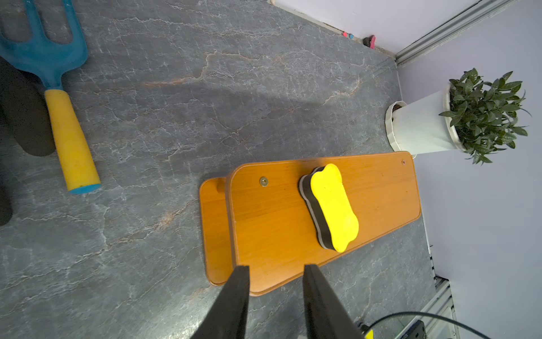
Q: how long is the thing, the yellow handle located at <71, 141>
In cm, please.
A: about 9.8 cm
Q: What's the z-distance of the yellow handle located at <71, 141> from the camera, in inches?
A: about 7.6 in
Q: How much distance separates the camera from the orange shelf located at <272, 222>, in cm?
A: about 15.7 cm
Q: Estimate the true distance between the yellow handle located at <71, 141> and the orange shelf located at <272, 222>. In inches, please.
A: about 8.5 in
